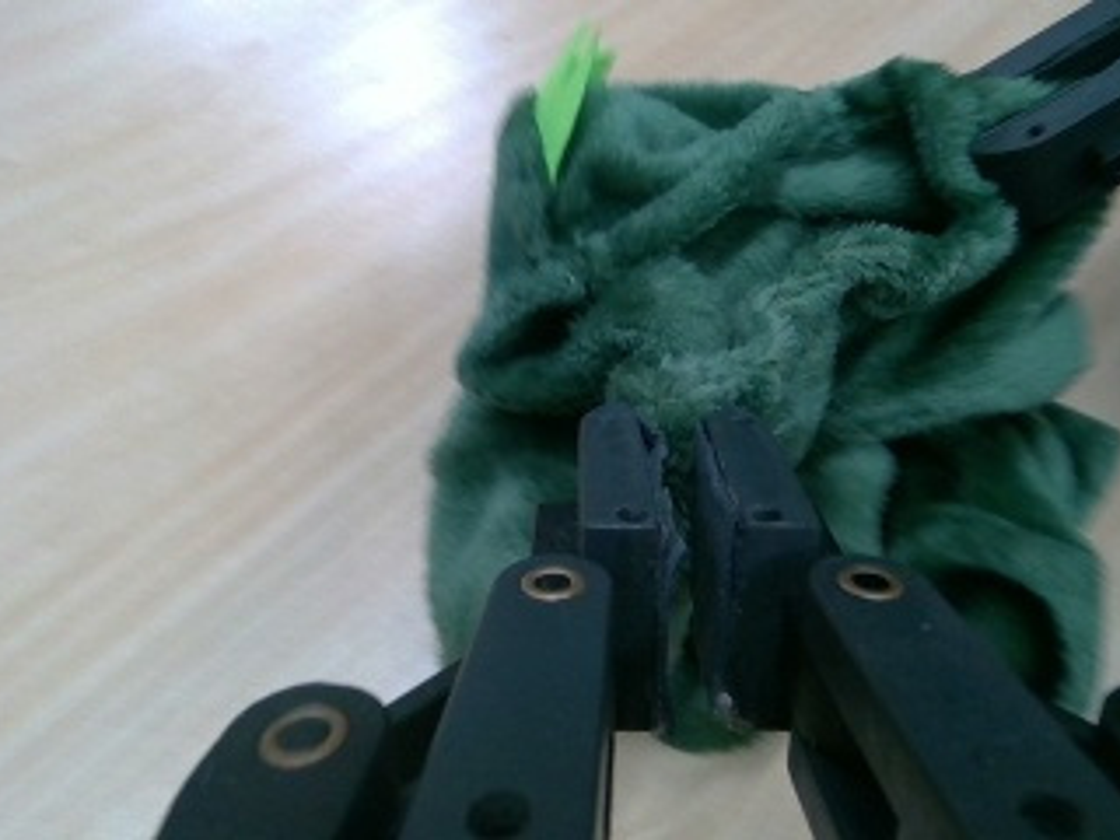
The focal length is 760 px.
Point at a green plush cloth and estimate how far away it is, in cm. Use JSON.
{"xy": [771, 260], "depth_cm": 13.4}
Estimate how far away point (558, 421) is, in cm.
14.3
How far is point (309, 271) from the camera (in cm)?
24.1
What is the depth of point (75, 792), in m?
0.165
